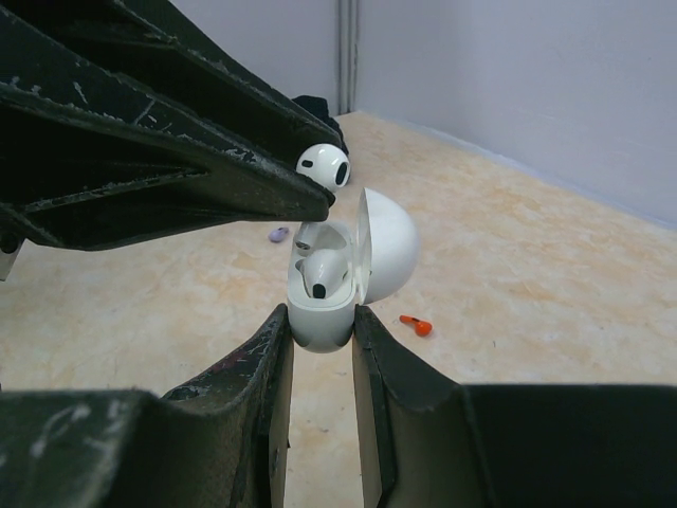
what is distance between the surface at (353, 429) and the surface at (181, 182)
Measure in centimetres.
26 cm.

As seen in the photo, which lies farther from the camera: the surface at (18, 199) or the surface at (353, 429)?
The surface at (353, 429).

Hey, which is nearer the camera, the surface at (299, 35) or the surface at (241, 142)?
The surface at (241, 142).

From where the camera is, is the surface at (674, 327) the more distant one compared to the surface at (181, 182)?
Yes.

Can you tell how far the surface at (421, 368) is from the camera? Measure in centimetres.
9 cm.

